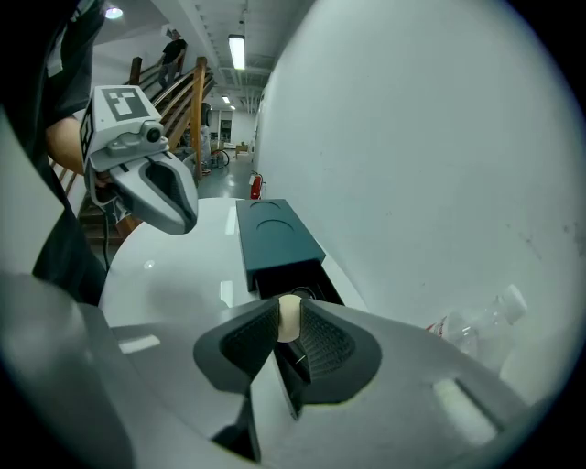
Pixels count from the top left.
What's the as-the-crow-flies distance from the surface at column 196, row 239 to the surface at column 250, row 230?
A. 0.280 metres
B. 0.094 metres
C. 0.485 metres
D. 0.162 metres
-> D.
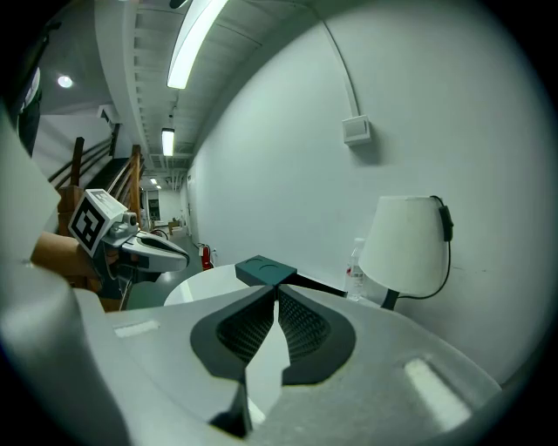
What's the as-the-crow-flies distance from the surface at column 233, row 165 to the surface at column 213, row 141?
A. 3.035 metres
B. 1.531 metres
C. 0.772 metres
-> C.
